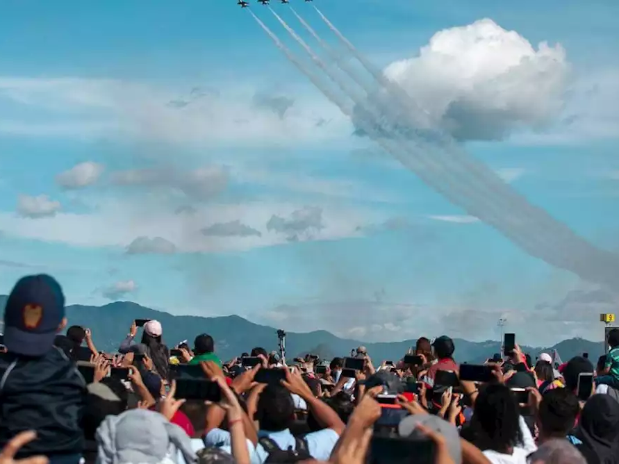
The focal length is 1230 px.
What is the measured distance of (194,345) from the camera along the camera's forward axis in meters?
16.1

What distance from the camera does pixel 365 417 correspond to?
7.06 metres

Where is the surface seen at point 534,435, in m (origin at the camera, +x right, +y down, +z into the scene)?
(2.54, 2.30, 13.90)

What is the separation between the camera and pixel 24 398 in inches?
302

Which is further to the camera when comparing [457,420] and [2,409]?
[457,420]

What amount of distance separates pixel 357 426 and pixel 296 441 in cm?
408

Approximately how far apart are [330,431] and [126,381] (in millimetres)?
2580

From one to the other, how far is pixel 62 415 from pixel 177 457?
823 millimetres

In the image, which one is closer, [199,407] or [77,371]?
[77,371]

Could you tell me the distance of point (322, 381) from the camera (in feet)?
66.9

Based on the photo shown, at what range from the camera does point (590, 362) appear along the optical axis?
16.1 metres

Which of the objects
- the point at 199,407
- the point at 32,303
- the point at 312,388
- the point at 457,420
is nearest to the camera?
the point at 32,303

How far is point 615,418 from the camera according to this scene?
37.8ft

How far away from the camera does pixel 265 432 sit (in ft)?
36.9

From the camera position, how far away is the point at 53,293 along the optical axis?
7.56 meters

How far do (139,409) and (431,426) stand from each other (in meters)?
2.00

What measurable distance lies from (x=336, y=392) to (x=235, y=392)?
448 centimetres

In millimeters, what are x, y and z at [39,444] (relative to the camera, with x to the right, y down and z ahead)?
(-1689, 1326, 7693)

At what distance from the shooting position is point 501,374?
12549 millimetres

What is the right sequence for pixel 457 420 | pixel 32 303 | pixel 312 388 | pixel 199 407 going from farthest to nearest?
pixel 312 388, pixel 457 420, pixel 199 407, pixel 32 303

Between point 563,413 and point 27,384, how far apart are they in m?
4.67

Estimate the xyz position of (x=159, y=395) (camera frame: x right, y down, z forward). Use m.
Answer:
(-1.58, 1.72, 12.96)

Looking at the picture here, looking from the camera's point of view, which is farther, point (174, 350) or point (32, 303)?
point (174, 350)
